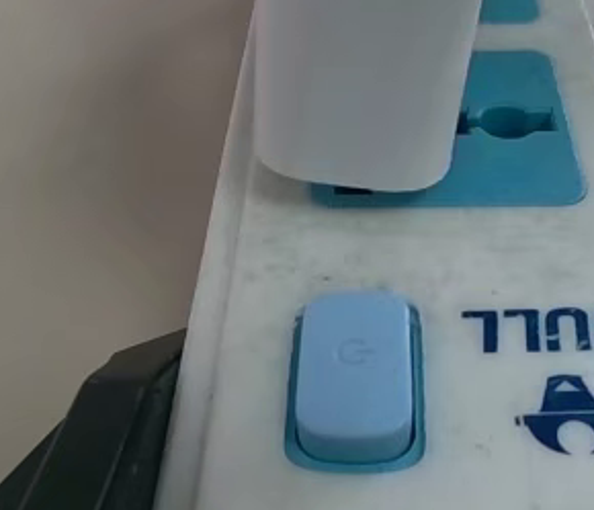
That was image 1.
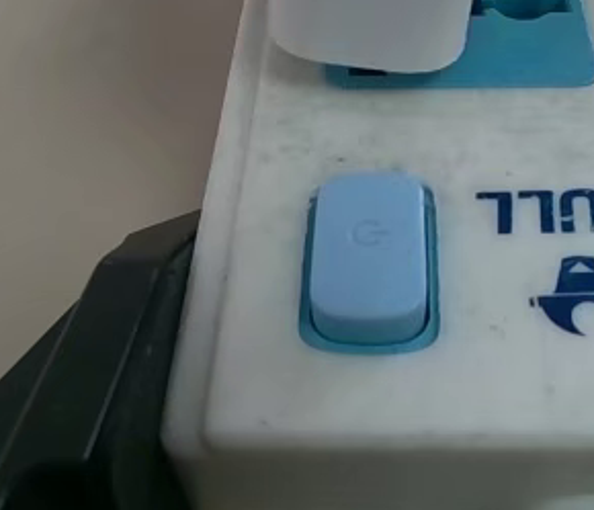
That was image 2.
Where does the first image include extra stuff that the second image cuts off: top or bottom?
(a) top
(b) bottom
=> a
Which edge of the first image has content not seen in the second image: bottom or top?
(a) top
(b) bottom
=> a
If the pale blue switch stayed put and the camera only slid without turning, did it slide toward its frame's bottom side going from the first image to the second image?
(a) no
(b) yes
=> b
